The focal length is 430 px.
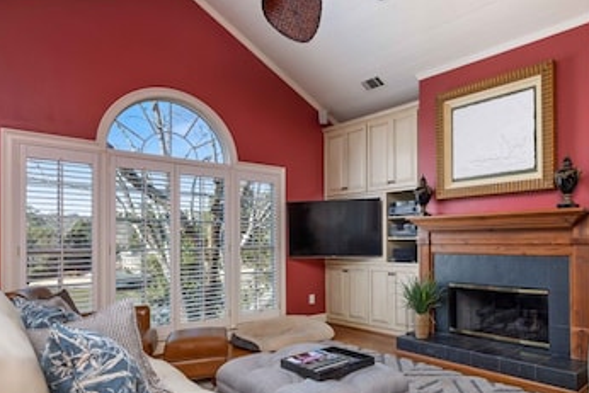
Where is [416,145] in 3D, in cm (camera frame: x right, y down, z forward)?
(139, -57, 475)

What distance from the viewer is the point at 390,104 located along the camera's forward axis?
5440mm

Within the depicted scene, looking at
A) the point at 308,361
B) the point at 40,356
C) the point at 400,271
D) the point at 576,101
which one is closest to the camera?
the point at 40,356

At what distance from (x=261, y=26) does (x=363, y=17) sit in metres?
1.28

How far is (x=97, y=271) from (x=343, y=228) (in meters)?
2.49

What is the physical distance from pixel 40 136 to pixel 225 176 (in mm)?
1669

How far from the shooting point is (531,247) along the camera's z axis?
3.39m

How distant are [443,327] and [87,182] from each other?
3.63 m

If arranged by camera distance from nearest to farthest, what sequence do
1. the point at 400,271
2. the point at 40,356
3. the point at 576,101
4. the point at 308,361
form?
the point at 40,356 < the point at 308,361 < the point at 576,101 < the point at 400,271

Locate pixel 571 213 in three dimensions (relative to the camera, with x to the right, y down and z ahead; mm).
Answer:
(2158, 123, 3016)

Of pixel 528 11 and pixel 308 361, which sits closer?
pixel 308 361

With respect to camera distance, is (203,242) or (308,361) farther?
(203,242)

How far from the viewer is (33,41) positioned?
14.6 feet

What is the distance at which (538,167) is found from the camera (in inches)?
134

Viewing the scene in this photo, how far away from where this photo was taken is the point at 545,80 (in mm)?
3387

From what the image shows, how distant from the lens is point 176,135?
16.8 ft

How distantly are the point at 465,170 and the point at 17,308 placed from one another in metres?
3.48

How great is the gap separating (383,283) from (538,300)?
1.89 metres

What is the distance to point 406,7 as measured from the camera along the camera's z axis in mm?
3978

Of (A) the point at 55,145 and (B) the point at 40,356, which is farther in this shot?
(A) the point at 55,145

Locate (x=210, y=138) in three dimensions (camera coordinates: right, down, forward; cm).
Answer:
(-86, -62, 532)

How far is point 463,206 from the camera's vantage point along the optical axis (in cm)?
403

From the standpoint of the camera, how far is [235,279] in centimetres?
521
